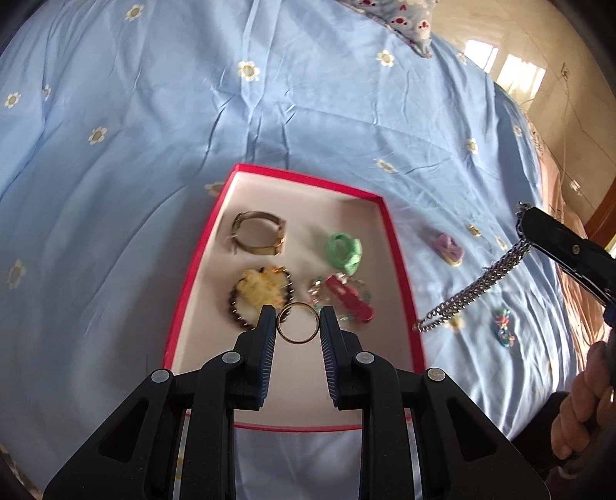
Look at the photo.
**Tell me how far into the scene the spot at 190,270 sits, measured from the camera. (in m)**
0.181 metres

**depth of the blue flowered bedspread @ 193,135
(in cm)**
35.6 centimetres

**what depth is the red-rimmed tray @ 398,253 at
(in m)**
0.257 metres

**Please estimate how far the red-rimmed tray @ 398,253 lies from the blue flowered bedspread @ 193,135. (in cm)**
38.1 centimetres

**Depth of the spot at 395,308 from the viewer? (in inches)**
9.1 inches

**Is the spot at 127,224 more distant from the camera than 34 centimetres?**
nope

